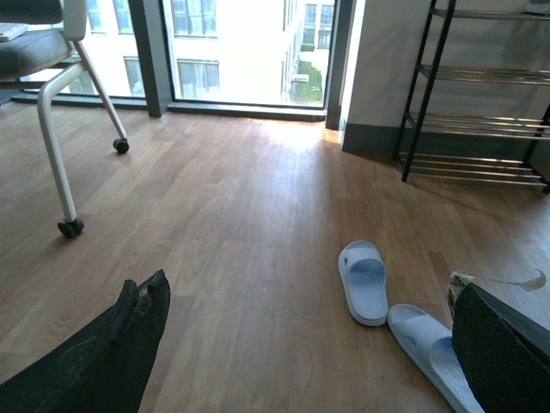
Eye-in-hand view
Depth-wise, which is further back, pixel x=103, y=199 or pixel x=18, y=254?
(1) pixel x=18, y=254
(2) pixel x=103, y=199

(2) pixel x=103, y=199

quick q: pixel x=485, y=341 farther from cam than the white-legged wheeled chair seen at x=50, y=141?
(1) No
(2) Yes

(1) No

How far apart, point to point, are pixel x=103, y=199 and the white-legged wheeled chair seen at x=50, y=141?
(1) 48 cm
(2) 15 cm
(3) 9 cm
(4) 27 cm

(4) 27 cm

Estimate how far from the lens pixel x=408, y=335 is.
(1) 36 cm
(2) 21 cm
(3) 63 cm

(3) 63 cm

Work out how far pixel x=358, y=343 is from the camera's viewpoint.
(1) 66 cm
(2) 215 cm
(3) 390 cm
(4) 119 cm

(1) 66 cm

Give me the range from the camera to pixel x=383, y=285.
(1) 15 cm
(2) 74 cm
(3) 43 cm
(4) 25 cm

(2) 74 cm

Pixel x=383, y=285 to pixel x=241, y=263, how far?
(1) 23 cm
(2) 33 cm

(2) 33 cm

Give me the direct distance from pixel x=485, y=341 to pixel x=358, y=343.
(1) 272 cm
(2) 166 cm
(3) 102 cm
(4) 62 cm

(4) 62 cm

